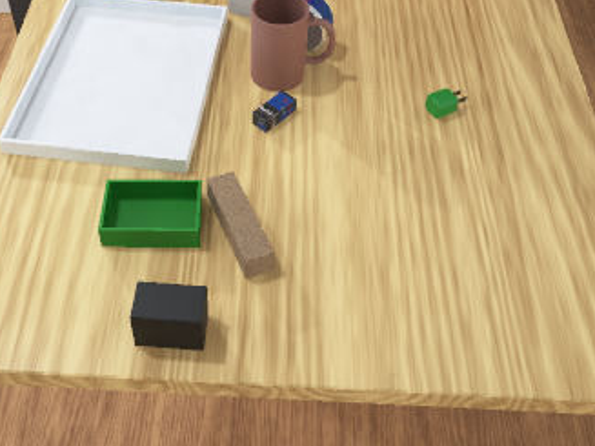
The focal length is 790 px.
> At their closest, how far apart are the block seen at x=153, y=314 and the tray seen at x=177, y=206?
8 cm
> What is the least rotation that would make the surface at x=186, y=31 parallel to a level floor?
0 deg
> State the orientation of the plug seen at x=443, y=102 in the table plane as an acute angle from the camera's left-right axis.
29 deg
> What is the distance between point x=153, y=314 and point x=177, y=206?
18 cm
